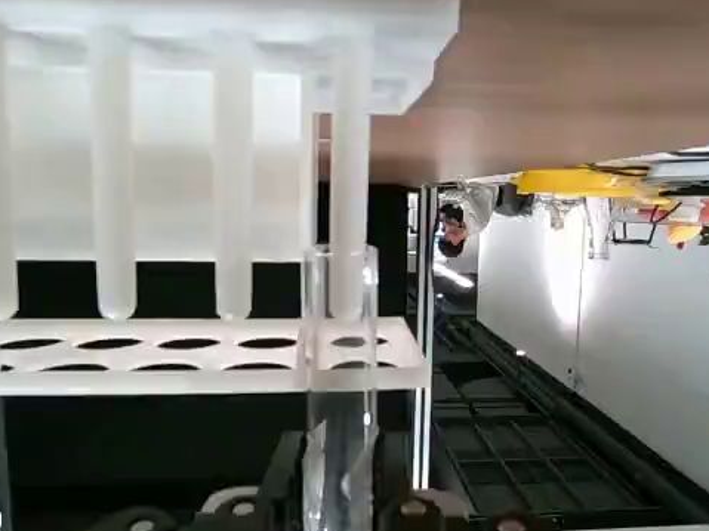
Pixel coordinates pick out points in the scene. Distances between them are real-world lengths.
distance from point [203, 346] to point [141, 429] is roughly 133.4cm
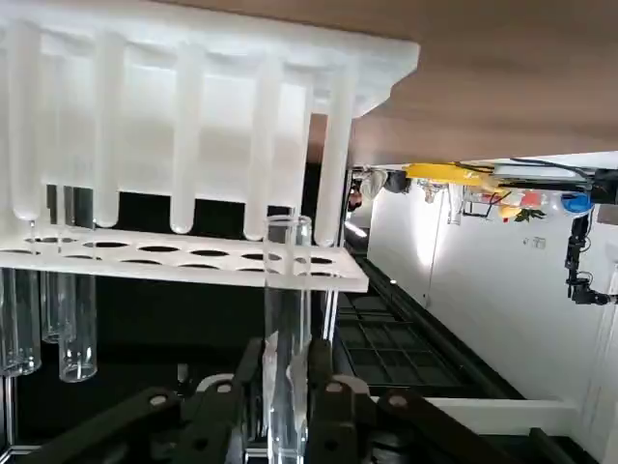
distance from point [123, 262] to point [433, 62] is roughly 14.9cm
